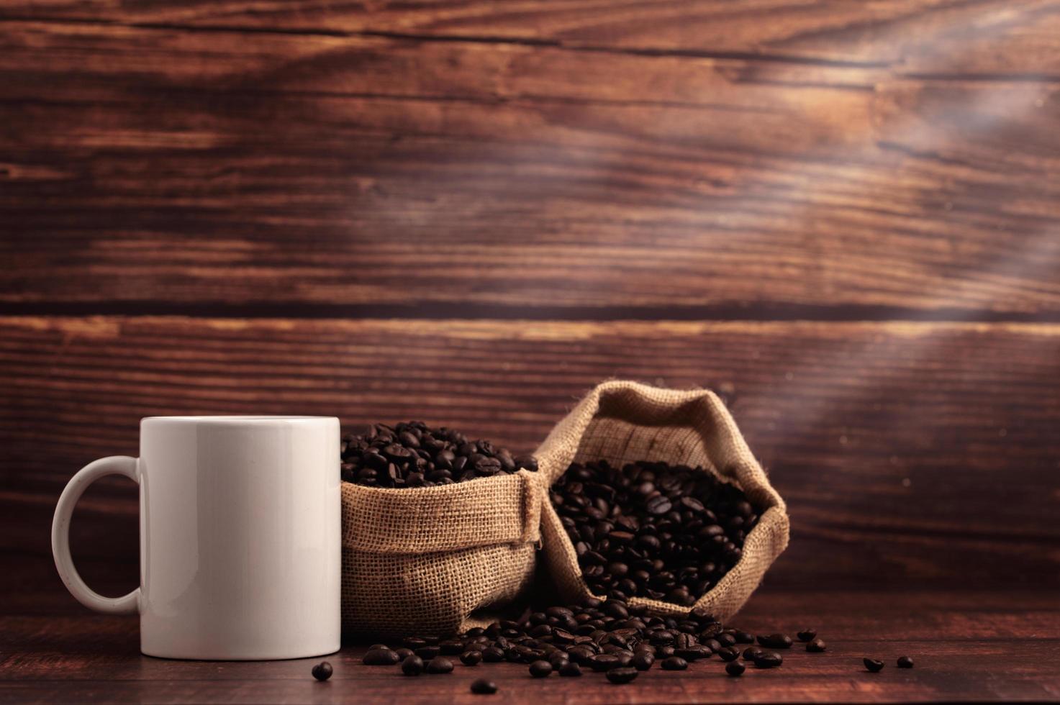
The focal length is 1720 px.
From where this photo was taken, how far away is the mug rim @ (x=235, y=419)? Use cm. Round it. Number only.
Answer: 70
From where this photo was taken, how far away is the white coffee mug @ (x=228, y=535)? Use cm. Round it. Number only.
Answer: 69
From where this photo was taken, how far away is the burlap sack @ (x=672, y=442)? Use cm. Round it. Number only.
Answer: 86
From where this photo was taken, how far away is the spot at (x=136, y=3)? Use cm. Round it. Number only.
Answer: 92
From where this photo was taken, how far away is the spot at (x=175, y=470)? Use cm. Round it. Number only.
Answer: 69
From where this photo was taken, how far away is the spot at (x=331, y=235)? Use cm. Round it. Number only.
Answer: 92
